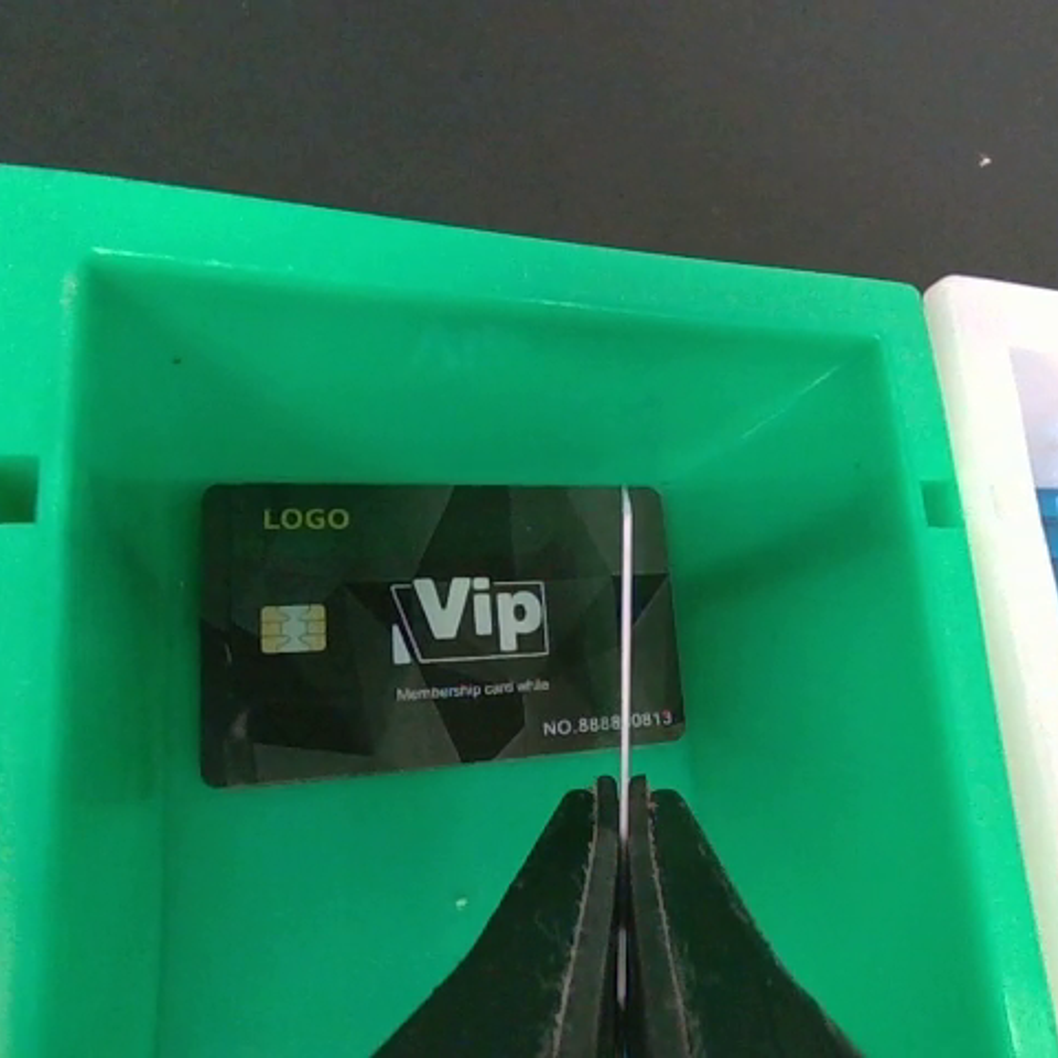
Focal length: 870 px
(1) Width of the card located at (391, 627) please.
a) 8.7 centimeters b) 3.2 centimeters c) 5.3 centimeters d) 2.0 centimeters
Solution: c)
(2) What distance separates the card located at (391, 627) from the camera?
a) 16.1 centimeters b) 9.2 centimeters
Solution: a)
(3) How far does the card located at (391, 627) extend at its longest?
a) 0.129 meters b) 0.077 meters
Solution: b)
